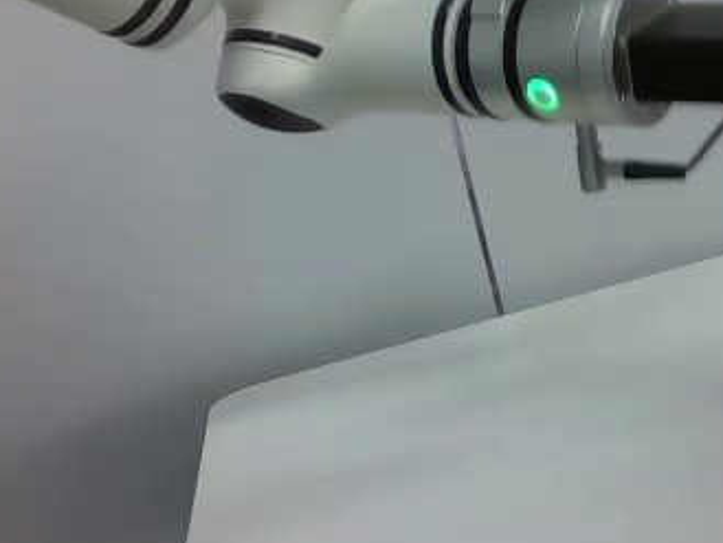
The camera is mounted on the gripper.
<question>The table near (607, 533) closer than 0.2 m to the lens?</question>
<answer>Nope.</answer>
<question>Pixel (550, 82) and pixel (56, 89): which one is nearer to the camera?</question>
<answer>Pixel (550, 82).</answer>
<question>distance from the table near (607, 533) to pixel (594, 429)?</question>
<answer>0.111 m.</answer>
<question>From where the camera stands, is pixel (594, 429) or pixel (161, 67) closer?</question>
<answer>Pixel (594, 429).</answer>
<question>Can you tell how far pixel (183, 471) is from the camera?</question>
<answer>0.882 m.</answer>
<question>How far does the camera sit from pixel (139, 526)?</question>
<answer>0.888 m.</answer>
